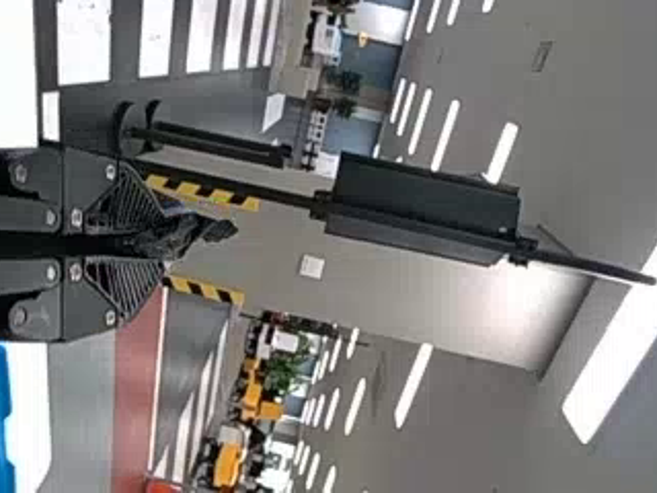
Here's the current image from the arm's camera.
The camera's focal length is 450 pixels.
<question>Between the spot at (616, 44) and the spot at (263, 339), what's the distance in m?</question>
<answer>8.33 metres</answer>
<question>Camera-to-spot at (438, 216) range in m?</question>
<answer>1.69 metres</answer>
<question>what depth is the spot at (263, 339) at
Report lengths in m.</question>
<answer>9.77 metres</answer>
